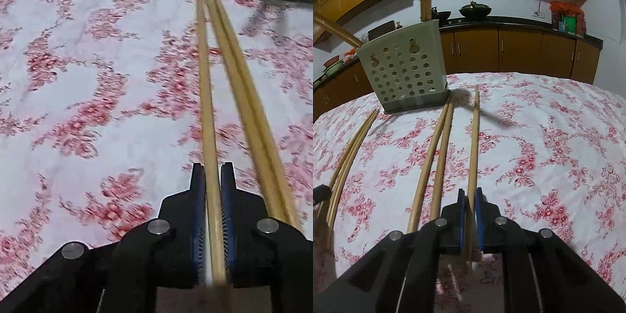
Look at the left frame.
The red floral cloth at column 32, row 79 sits 6.6 inches from the camera.
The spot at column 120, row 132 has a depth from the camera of 5.8 inches.
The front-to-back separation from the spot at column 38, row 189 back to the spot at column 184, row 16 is 2.2 inches.
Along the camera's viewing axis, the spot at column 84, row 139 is 5.8 inches out.
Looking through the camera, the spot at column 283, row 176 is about 5.1 inches away.
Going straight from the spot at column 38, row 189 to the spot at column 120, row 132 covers 2.1 inches.
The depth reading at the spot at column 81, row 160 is 5.6 inches.
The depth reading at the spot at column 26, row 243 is 4.8 inches.
